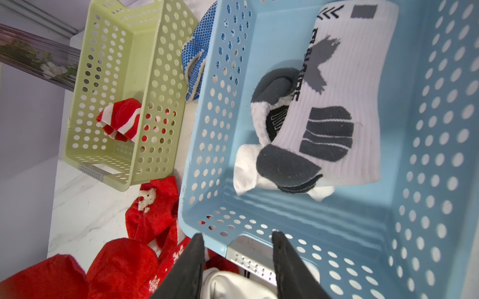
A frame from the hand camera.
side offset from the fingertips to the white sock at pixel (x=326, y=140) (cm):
8 right
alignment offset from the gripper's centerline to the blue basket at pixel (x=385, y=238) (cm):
15 right, then 7 down
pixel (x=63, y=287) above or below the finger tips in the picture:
below
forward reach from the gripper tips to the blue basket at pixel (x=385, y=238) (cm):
5
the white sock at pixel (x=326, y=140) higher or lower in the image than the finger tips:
higher
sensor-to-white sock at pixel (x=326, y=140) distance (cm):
15
